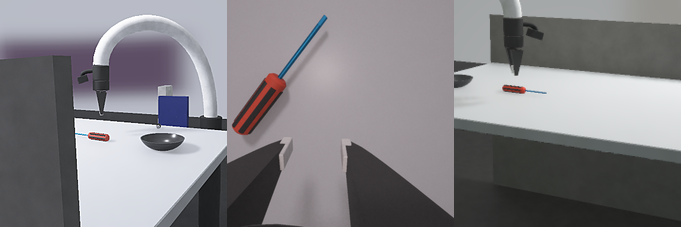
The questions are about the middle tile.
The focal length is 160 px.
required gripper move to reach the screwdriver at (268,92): Left 0.054 m, up 0.030 m and forward 0.054 m
